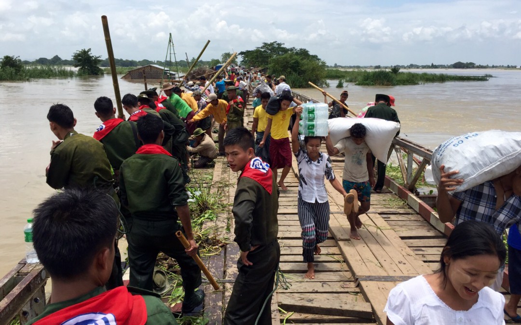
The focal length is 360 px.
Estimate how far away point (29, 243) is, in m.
3.10
